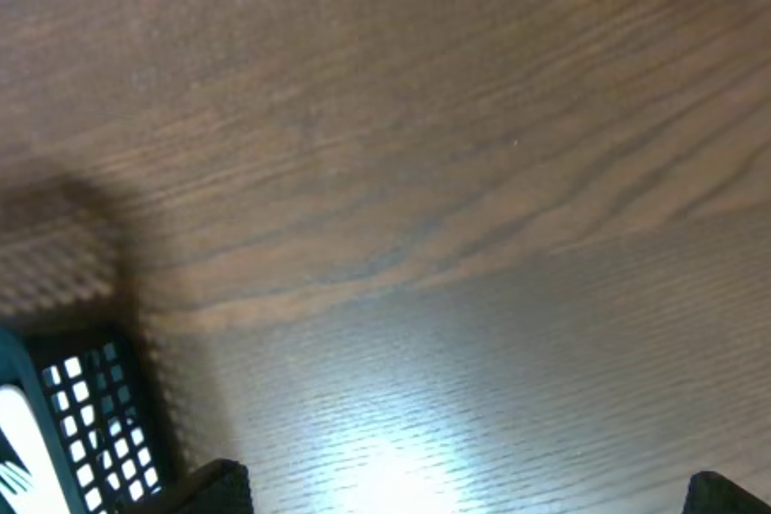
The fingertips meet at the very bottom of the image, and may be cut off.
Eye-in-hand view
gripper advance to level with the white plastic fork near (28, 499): 17.5 centimetres
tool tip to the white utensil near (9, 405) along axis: 19.2 centimetres
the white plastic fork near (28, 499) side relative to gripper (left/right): Left
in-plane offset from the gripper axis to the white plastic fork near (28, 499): Left by 25.8 centimetres / down by 16.8 centimetres
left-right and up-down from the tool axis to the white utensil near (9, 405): Left by 26.3 centimetres / down by 11.3 centimetres
